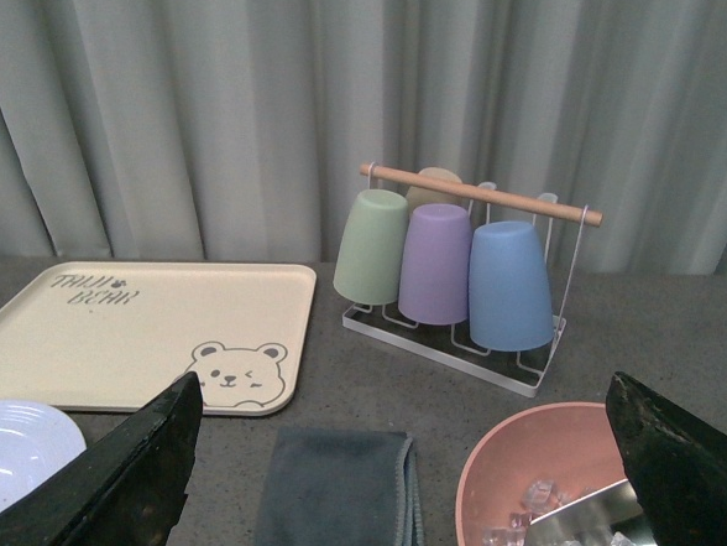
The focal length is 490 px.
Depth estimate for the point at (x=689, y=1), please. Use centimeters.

Somewhere near 55.2cm.

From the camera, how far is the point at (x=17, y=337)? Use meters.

0.572m.

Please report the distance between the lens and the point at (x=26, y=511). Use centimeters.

Depth: 6.2cm.

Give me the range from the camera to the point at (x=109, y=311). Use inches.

Estimated at 24.5in.

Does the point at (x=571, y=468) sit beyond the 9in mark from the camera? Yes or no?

yes

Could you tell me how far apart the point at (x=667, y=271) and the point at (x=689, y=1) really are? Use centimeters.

About 35.7cm, straight-line.

